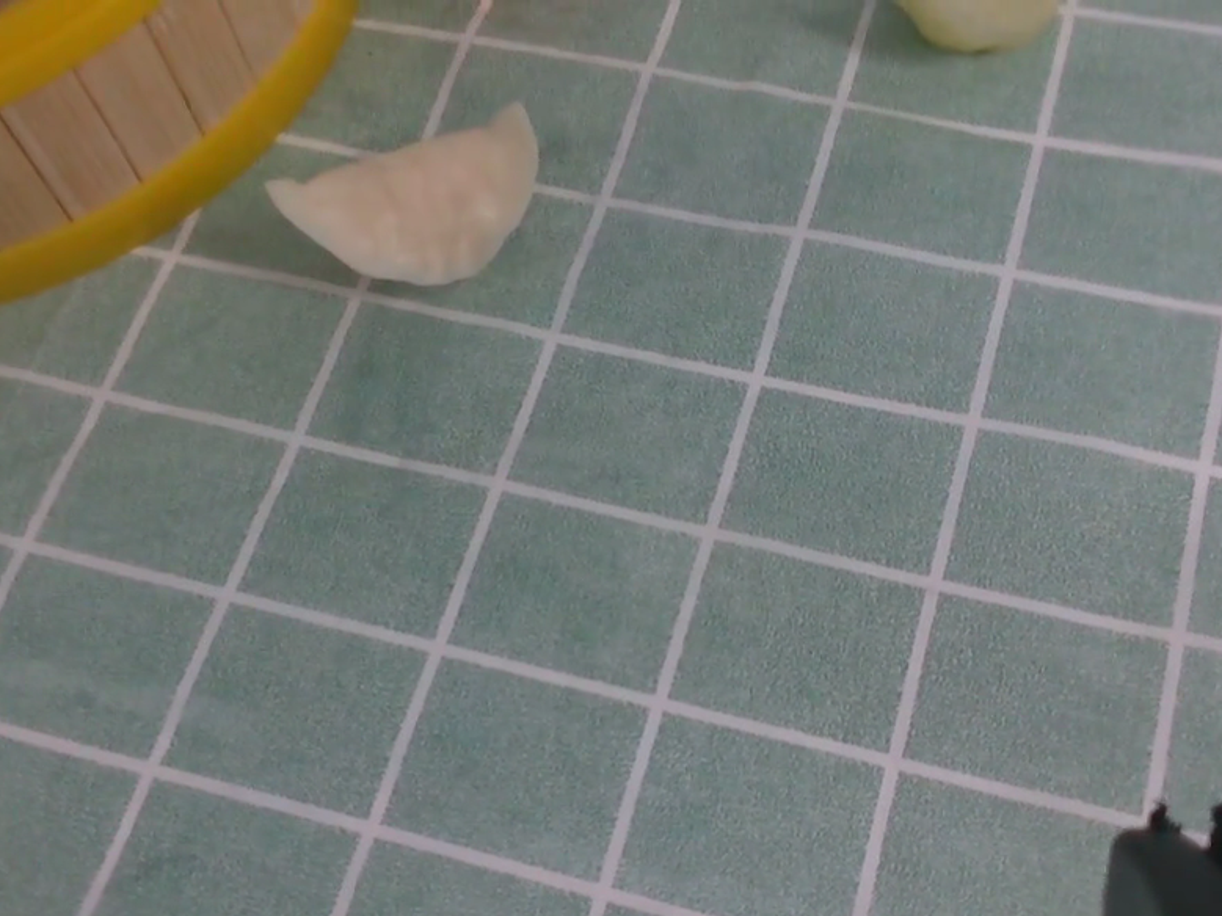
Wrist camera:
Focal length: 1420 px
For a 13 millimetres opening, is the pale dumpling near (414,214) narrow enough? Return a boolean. false
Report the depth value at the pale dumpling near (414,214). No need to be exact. 325 millimetres
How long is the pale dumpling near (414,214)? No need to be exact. 52 millimetres
